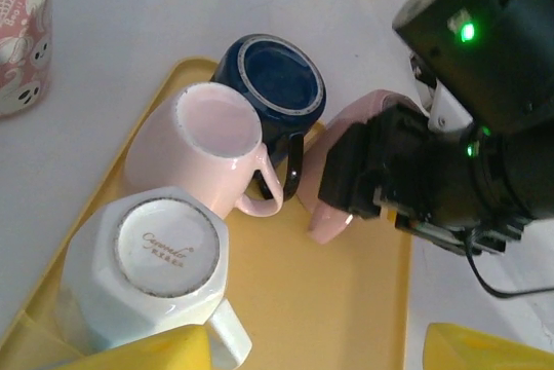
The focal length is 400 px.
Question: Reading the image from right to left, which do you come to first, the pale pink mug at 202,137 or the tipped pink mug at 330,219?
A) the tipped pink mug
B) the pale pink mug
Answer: A) the tipped pink mug

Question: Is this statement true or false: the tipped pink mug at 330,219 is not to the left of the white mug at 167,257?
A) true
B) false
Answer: A) true

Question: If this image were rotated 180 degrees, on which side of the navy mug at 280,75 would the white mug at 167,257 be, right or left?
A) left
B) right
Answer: B) right

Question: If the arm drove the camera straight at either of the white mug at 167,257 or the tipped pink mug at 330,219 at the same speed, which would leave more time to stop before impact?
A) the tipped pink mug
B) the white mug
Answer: A) the tipped pink mug

